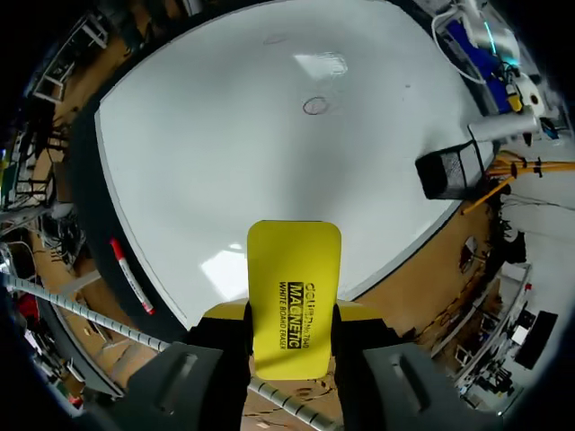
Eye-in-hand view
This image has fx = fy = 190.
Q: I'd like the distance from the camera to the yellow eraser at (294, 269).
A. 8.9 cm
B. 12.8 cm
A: A. 8.9 cm
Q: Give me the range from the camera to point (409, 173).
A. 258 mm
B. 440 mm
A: A. 258 mm
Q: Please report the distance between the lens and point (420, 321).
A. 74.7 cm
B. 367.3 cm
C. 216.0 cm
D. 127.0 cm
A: D. 127.0 cm
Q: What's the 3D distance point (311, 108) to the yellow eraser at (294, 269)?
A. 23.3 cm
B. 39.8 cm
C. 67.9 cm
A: A. 23.3 cm
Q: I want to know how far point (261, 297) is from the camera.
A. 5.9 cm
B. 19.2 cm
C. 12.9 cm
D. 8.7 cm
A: D. 8.7 cm
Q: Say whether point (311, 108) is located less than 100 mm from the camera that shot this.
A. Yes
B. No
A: B. No
